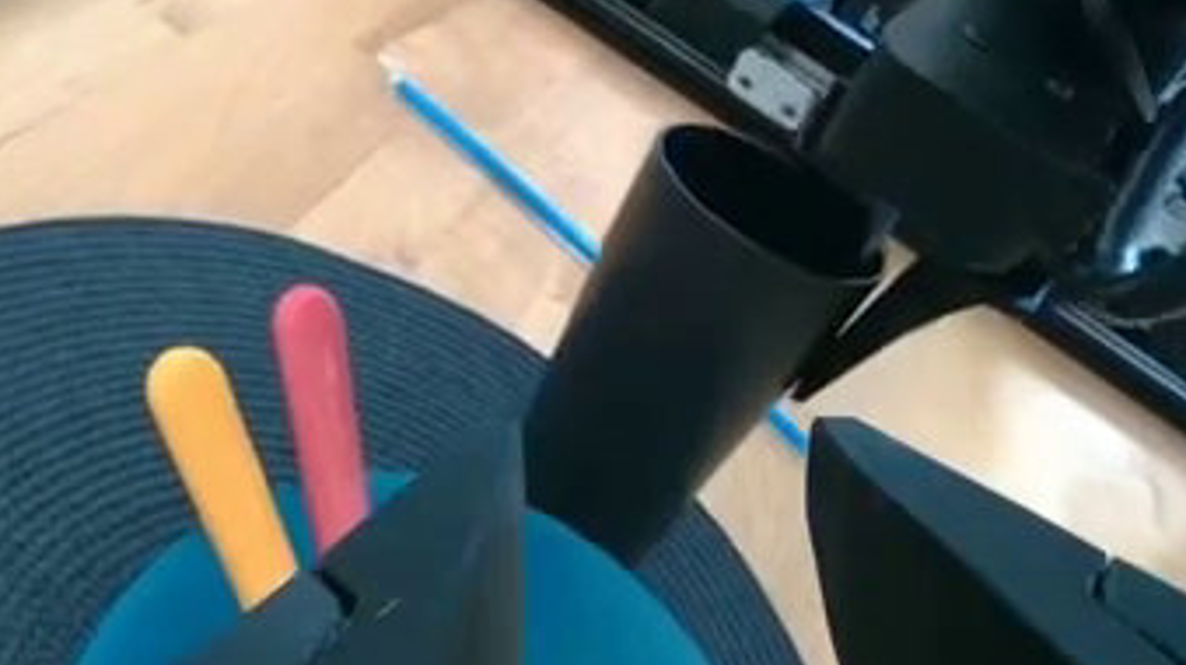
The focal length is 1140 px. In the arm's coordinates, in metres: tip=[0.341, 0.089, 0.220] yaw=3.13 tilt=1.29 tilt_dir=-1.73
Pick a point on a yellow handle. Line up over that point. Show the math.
Yellow handle: at (229, 477)
Spot straight below the gripper: below the image
Gap right in the image ≈ -0.022 m
Gap up in the image ≈ 0.092 m
Image right, in the arm's axes = (cos(yaw), sin(yaw)) = (cos(3.13), sin(3.13)) = (-1.000, 0.012)
Image up, in the arm's axes = (-sin(yaw), cos(yaw)) = (-0.012, -1.000)
Move = gap right × image right + gap up × image up = -0.022 × (-1.000, 0.012) + 0.092 × (-0.012, -1.000) = (0.021, -0.092) m
New position = tip + move = (0.341, 0.089) + (0.021, -0.092) = (0.362, -0.003) m
Distance to move = √(0.021² + (-0.092)²) = 0.094 m
Lined up before the move (within 0.02 m)? 0.094 ≥ 0.02, so no
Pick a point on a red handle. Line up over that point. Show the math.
Red handle: at (316, 407)
Spot straight below the gripper: below the image
Gap right in the image ≈ -0.008 m
Gap up in the image ≈ 0.116 m
Image right, in the arm's axes = (cos(yaw), sin(yaw)) = (cos(3.13), sin(3.13)) = (-1.000, 0.012)
Image up, in the arm's axes = (-sin(yaw), cos(yaw)) = (-0.012, -1.000)
Move = gap right × image right + gap up × image up = -0.008 × (-1.000, 0.012) + 0.116 × (-0.012, -1.000) = (0.007, -0.116) m
New position = tip + move = (0.341, 0.089) + (0.007, -0.116) = (0.348, -0.027) m
Distance to move = √(0.007² + (-0.116)²) = 0.116 m
Lined up before the move (within 0.02 m)? 0.116 ≥ 0.02, so no
